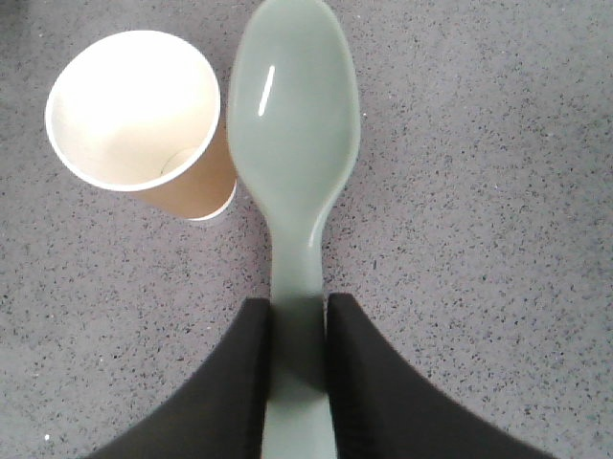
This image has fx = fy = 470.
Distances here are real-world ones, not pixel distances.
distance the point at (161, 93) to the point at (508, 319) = 27.6 cm.
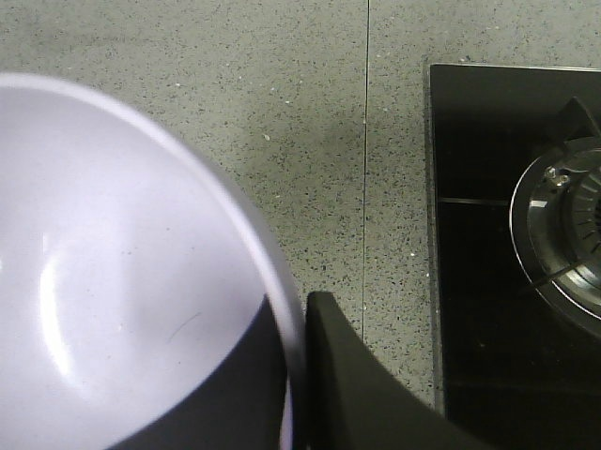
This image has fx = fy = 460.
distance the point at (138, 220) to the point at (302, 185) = 26.4 cm.
